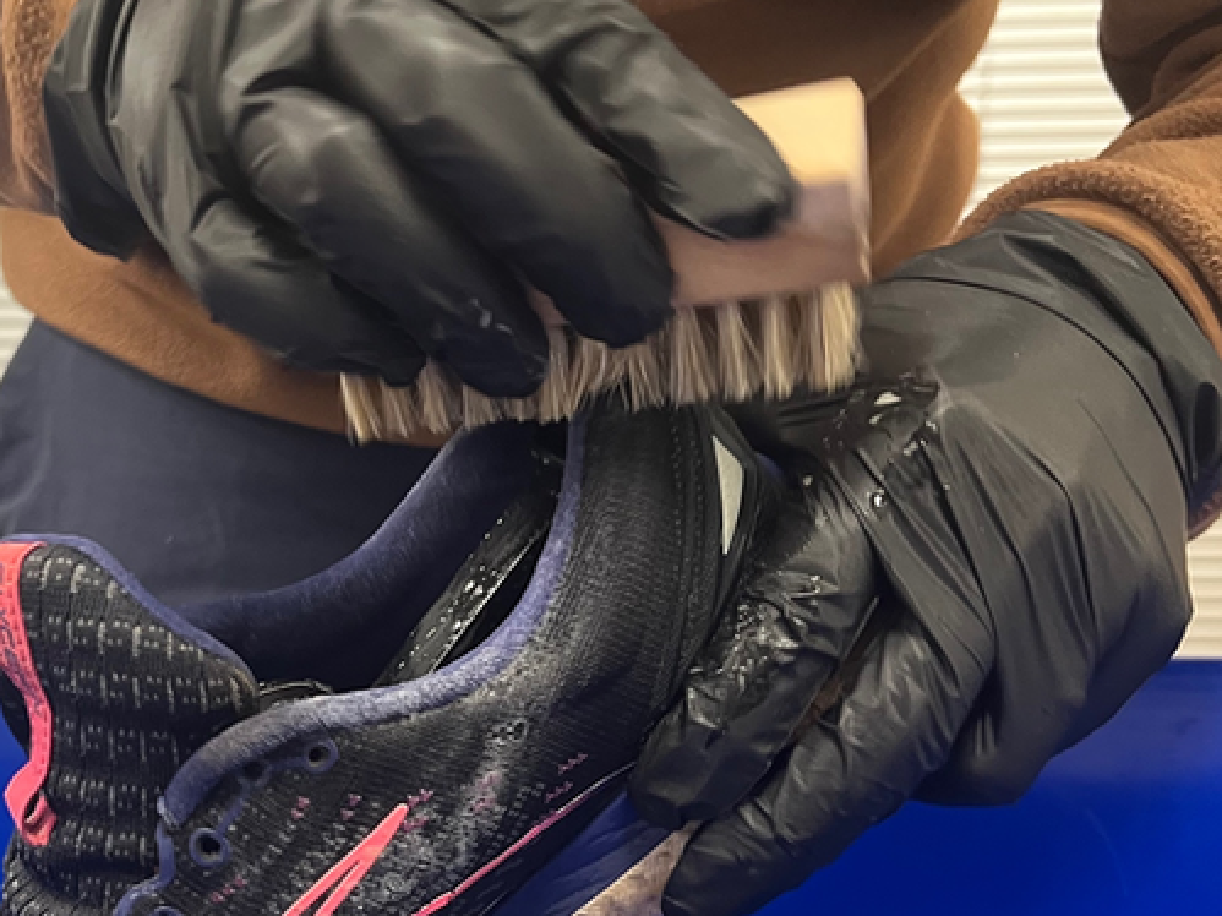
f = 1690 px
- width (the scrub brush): 4 centimeters
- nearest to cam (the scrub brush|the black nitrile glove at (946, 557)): the scrub brush
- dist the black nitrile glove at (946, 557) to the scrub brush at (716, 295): 8 centimeters
